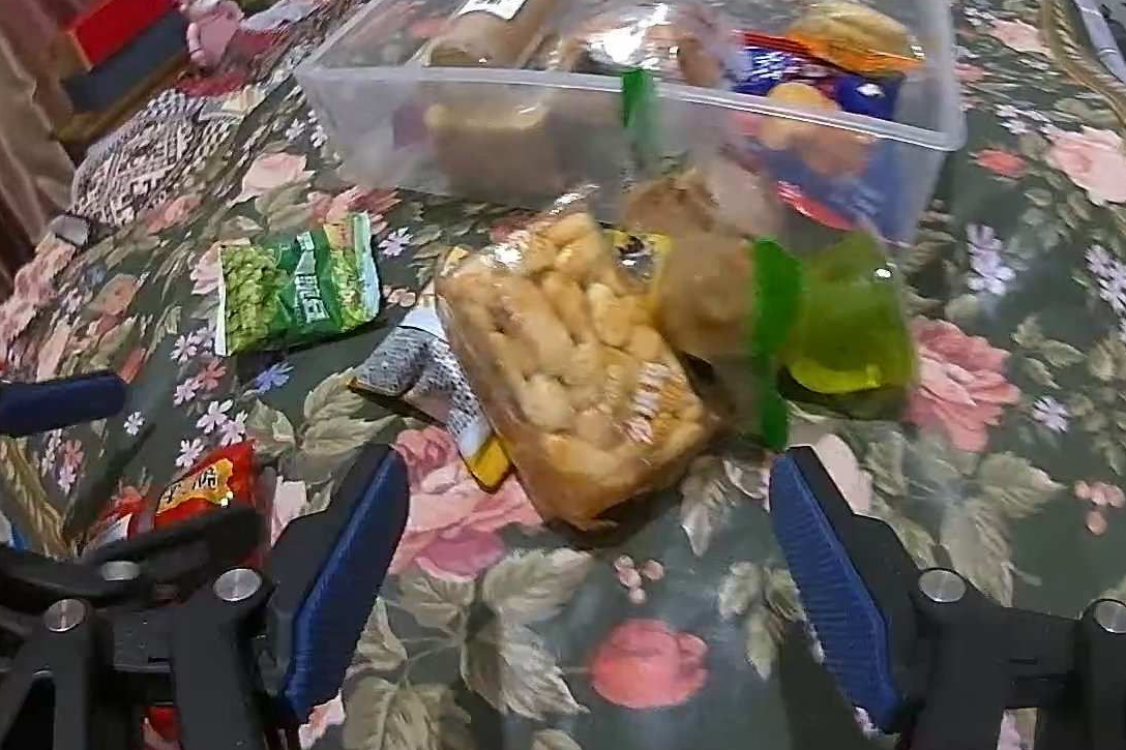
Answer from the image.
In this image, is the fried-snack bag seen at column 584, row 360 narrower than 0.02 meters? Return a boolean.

False

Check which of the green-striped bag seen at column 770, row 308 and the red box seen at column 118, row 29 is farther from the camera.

The red box.

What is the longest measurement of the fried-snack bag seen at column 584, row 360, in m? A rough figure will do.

0.08 meters.

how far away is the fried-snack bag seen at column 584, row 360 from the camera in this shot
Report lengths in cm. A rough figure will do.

16 centimeters.

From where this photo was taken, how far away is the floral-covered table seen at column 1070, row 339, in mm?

188 millimeters.

